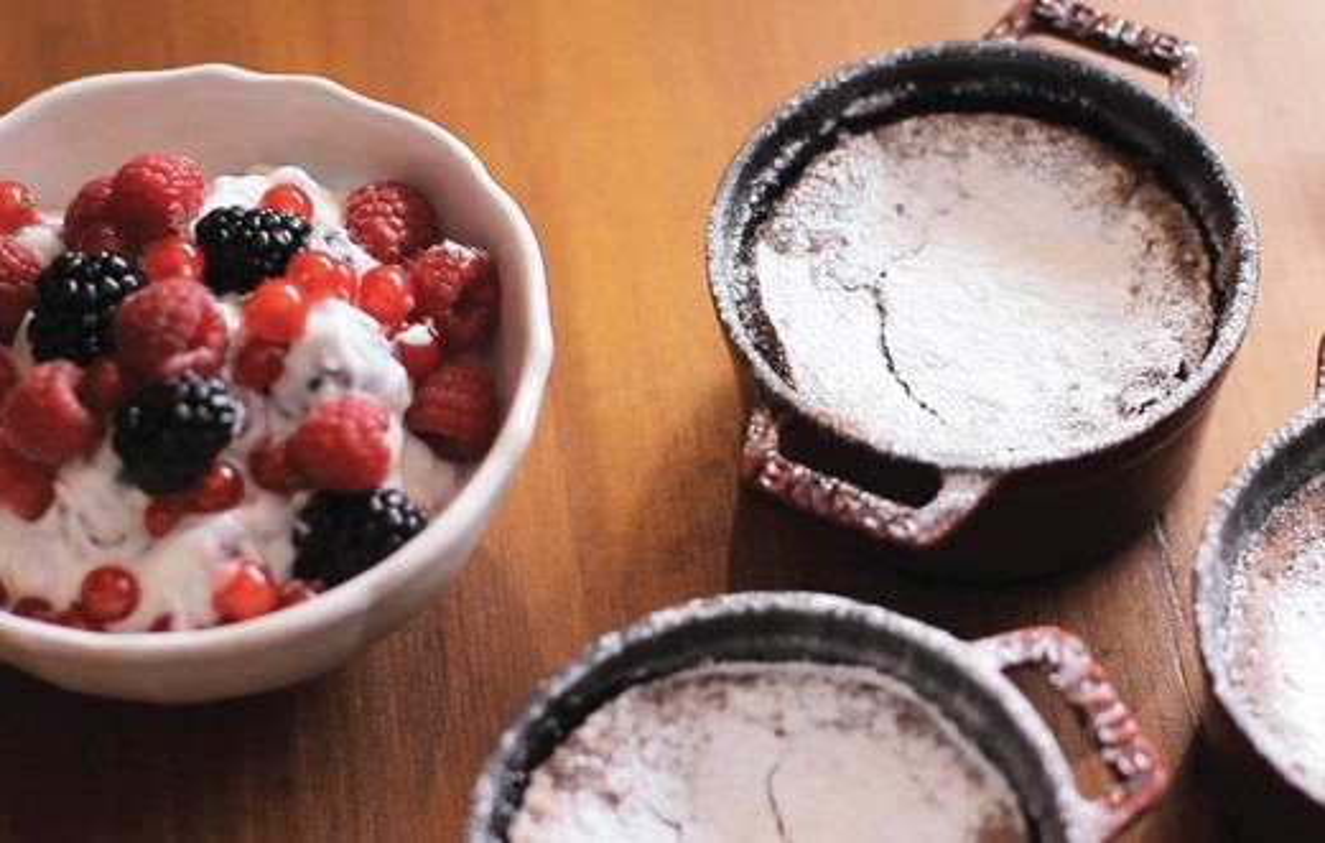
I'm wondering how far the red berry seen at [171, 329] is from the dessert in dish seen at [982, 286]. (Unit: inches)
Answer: around 6.7 in
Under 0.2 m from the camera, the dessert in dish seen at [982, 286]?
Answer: no
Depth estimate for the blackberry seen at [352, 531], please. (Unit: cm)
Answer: around 50.6 cm
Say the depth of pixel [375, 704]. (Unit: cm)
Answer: around 55.1 cm
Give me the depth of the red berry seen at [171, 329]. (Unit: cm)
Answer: around 50.3 cm
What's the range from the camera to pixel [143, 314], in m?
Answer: around 0.503 m
